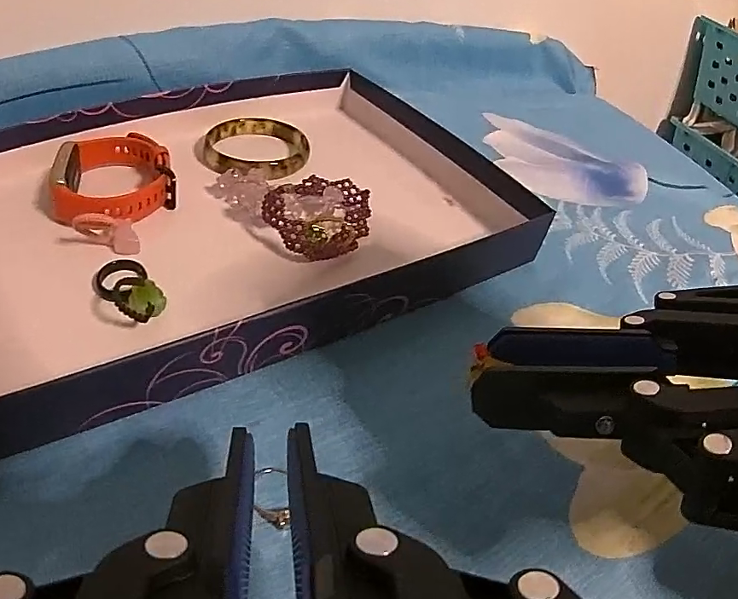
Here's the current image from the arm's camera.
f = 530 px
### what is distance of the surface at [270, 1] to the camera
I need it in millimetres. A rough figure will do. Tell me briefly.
The camera is 366 mm from the surface at [270, 1].

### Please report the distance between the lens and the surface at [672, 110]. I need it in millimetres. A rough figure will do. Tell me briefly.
Somewhere near 880 mm.

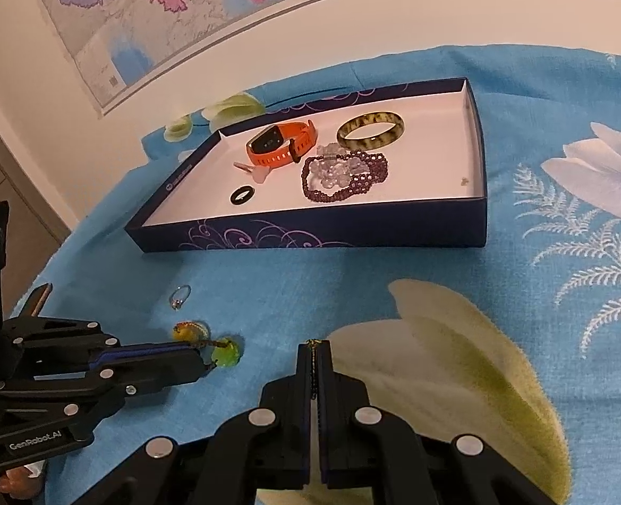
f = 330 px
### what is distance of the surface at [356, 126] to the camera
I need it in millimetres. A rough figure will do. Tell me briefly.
The camera is 299 mm from the surface at [356, 126].

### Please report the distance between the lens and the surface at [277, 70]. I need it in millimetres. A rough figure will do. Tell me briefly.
Somewhere near 405 mm.

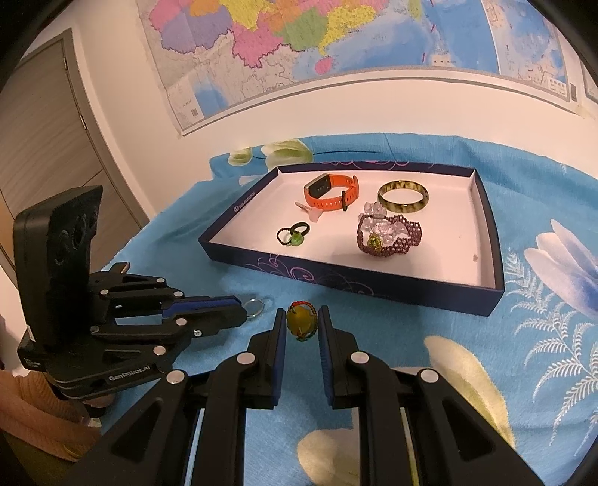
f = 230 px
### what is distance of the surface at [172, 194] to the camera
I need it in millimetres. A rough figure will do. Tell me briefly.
The camera is 874 mm from the surface at [172, 194].

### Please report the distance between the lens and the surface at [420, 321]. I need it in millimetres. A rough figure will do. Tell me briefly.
Somewhere near 142 mm.

